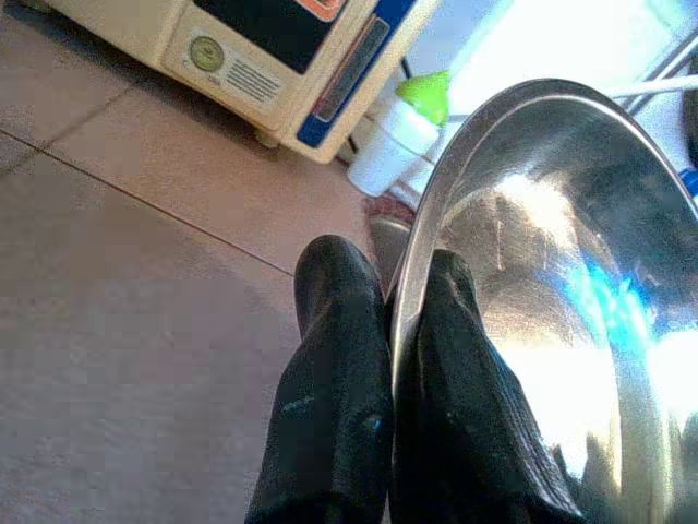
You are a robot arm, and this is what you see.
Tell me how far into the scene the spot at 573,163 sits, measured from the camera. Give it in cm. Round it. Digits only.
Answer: 16
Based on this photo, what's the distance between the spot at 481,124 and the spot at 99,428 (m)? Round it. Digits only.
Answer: 0.13
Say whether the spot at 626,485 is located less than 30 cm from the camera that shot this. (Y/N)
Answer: Y
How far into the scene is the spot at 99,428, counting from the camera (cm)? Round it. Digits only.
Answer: 12
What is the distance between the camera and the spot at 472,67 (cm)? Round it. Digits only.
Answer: 44
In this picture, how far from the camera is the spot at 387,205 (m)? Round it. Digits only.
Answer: 0.41
